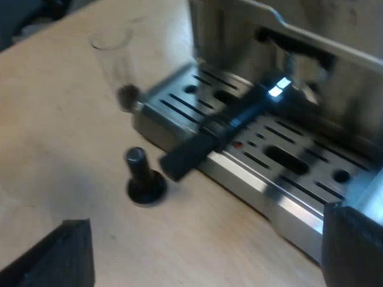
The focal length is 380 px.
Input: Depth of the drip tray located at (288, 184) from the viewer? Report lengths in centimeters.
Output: 39.5 centimeters
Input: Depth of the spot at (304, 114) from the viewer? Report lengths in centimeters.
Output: 46.0 centimeters
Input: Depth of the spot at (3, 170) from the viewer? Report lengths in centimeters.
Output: 52.9 centimeters
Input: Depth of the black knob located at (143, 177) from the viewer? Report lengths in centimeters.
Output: 44.4 centimeters
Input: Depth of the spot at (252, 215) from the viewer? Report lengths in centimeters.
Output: 44.0 centimeters
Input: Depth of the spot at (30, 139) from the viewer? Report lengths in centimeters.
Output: 56.5 centimeters
